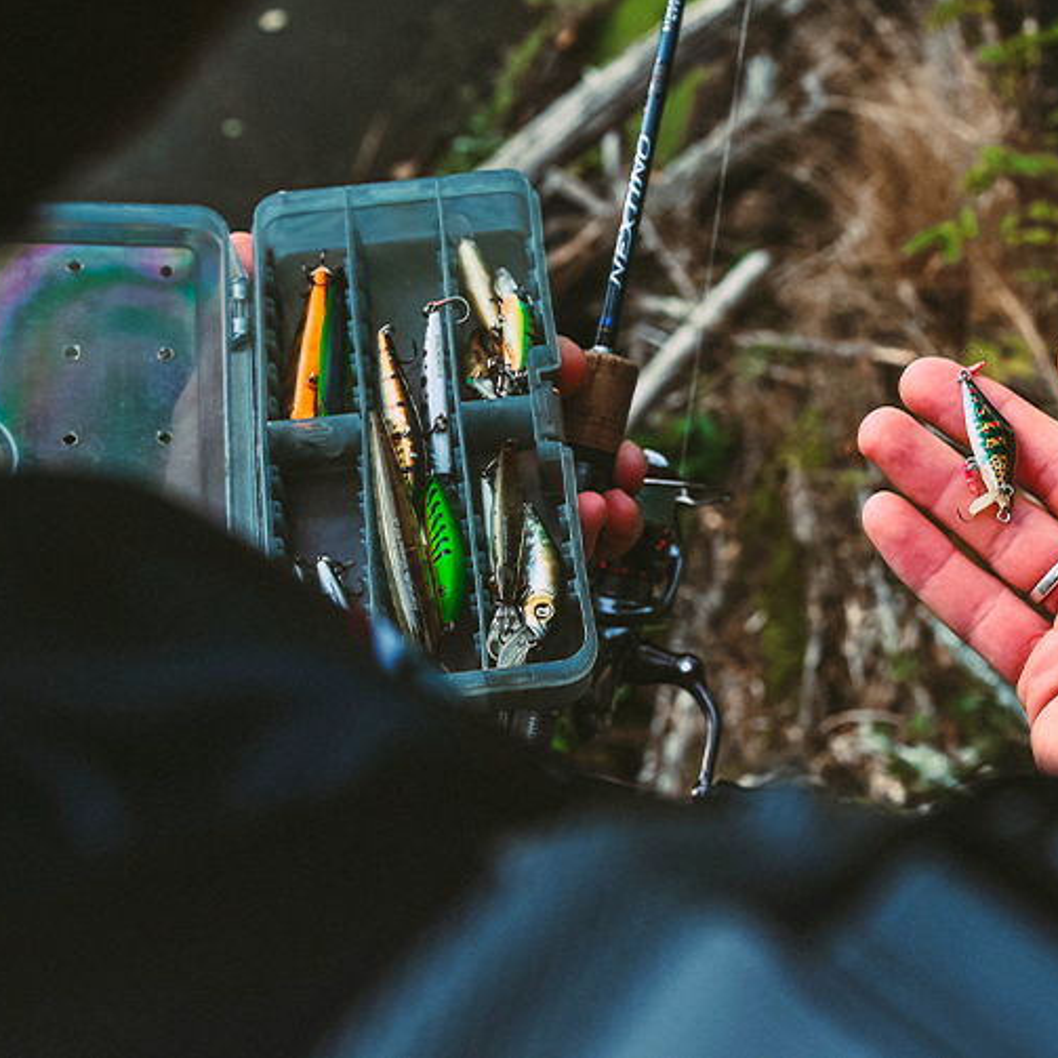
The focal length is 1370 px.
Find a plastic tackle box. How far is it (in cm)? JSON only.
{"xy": [221, 379], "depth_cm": 44.0}
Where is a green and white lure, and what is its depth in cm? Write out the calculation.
Position in the image: (987, 449)
Edge pixels: (970, 367), (1004, 522)
Span in the image = sqrt((1004 - 970)**2 + (522 - 367)**2) = 159 px
True span ~ 5.0 cm
Depth = focal length * true span / span in the image = 1370 * 5.0 / 159 = 43.1 cm
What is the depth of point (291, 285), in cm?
46.0
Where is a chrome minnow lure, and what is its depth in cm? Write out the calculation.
Position in the image: (400, 543)
Edge pixels: (371, 415), (425, 650)
Span in the image = sqrt((425 - 371)**2 + (650 - 415)**2) = 241 px
True span ~ 7.1 cm
Depth = focal length * true span / span in the image = 1370 * 7.1 / 241 = 40.4 cm
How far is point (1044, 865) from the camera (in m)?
0.185
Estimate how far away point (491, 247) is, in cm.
45.4
